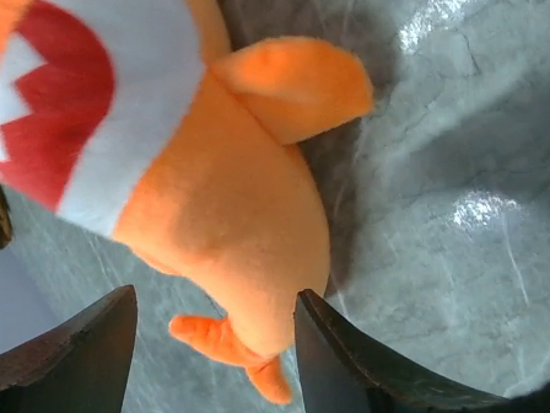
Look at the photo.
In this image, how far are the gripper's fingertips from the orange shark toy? 3 inches.
